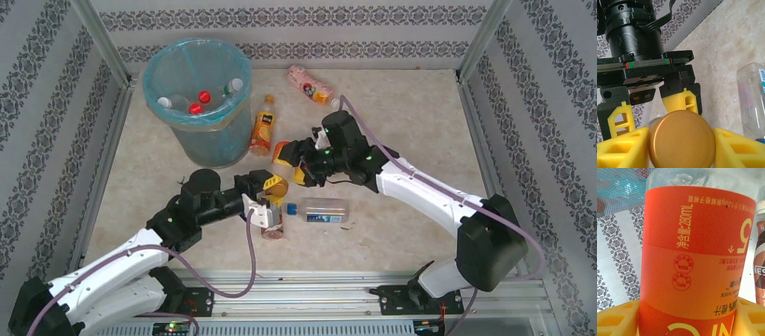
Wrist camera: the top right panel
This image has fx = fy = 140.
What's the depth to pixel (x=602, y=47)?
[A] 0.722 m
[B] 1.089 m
A
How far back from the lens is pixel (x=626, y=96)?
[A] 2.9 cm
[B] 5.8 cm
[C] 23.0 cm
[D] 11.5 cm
D
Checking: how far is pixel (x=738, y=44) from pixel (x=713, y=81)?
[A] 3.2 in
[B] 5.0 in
B
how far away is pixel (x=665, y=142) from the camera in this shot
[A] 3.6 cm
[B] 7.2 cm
B
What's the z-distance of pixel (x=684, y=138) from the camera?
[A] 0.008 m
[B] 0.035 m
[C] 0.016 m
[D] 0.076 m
D
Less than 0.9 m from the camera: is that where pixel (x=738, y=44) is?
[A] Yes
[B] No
A
